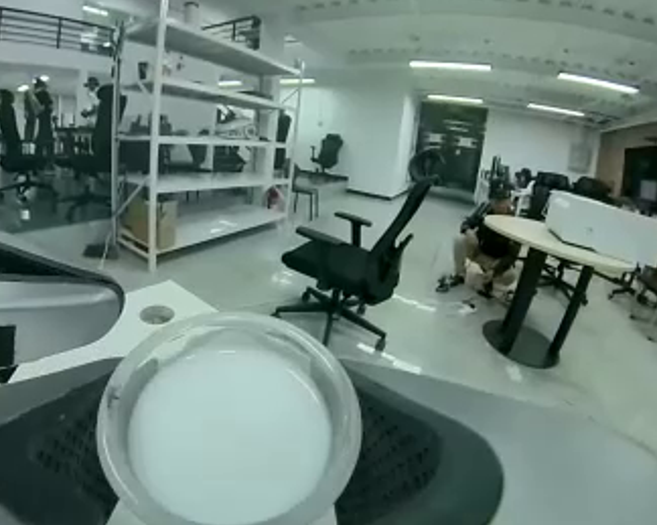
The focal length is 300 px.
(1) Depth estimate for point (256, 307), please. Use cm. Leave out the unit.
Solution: 195.0
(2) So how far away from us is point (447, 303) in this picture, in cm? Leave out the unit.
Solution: 249.6
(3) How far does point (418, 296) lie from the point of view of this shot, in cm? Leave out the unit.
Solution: 254.6
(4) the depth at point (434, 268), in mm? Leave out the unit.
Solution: 3179
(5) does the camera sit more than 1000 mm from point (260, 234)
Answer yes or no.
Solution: Yes.
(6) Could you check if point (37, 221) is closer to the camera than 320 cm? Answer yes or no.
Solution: Yes.
